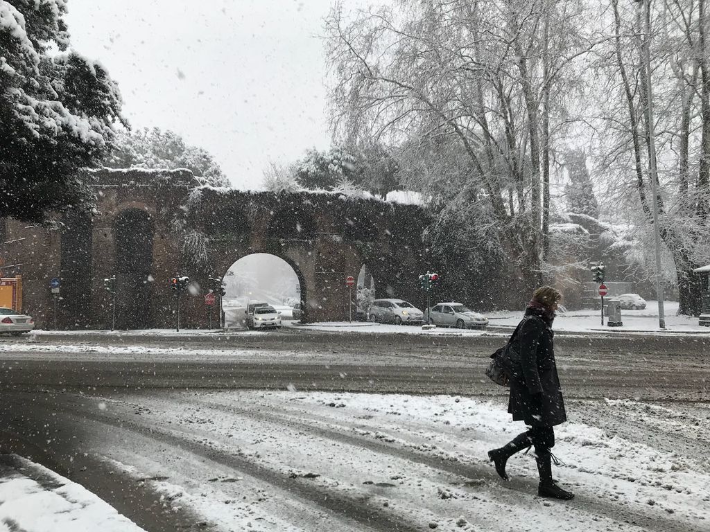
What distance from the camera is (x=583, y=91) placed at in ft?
73.2

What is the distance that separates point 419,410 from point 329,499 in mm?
3234

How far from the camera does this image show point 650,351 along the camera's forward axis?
582 inches

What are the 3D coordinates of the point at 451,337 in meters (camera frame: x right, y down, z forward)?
(3.84, 2.85, 20.70)

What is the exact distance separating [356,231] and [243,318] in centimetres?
1563

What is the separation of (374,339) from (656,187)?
1578cm

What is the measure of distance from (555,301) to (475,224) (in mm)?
24017

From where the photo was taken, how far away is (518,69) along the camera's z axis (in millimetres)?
22875

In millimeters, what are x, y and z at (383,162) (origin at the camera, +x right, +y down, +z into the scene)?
(1479, -5461, 27438)

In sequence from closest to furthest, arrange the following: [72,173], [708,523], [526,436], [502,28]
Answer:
1. [708,523]
2. [526,436]
3. [72,173]
4. [502,28]

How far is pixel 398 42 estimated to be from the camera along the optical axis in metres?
23.1

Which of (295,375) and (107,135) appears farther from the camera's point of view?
(295,375)

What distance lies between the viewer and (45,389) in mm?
9273

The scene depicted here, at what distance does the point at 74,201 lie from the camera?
32.0 feet

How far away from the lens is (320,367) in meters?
12.0

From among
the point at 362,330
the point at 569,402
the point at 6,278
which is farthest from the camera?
the point at 6,278

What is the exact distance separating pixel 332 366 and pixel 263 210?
23.2m

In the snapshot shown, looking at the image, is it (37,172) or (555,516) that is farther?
(37,172)

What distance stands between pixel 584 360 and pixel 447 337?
318 inches

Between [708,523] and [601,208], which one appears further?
[601,208]

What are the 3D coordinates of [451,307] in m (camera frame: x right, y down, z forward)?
(5.43, 2.32, 29.23)

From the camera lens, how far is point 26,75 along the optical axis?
25.0ft

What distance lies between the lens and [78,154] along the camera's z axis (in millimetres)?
8766
